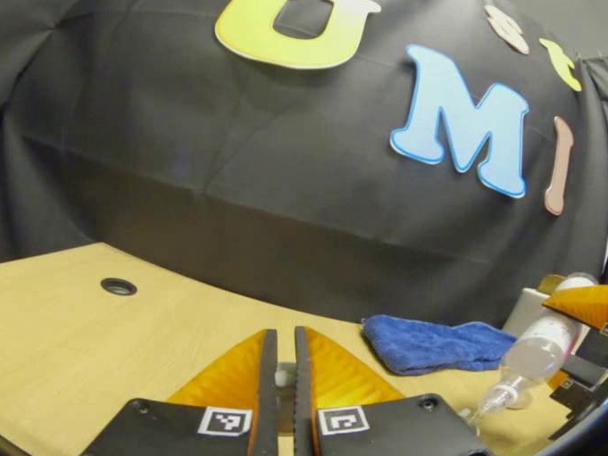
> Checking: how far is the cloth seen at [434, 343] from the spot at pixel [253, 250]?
about 0.383 metres
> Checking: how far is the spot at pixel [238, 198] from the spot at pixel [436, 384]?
about 0.487 metres
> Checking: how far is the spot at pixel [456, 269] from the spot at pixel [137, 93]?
about 0.783 metres
